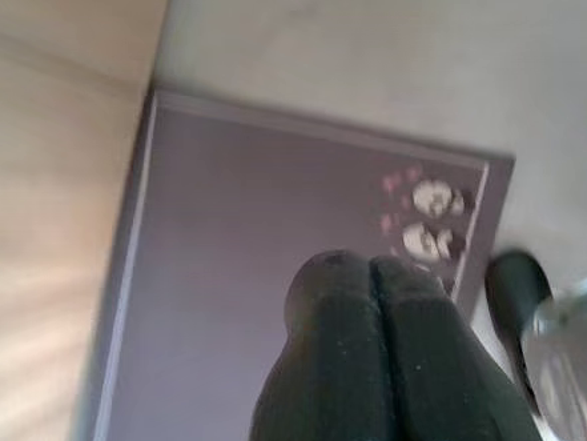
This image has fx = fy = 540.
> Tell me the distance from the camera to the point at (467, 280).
59.3 centimetres
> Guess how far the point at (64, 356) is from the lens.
67.2 centimetres
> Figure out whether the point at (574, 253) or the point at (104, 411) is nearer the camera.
The point at (574, 253)
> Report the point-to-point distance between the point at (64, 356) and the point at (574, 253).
61.0 centimetres
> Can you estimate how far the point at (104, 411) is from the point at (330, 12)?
57.7 centimetres
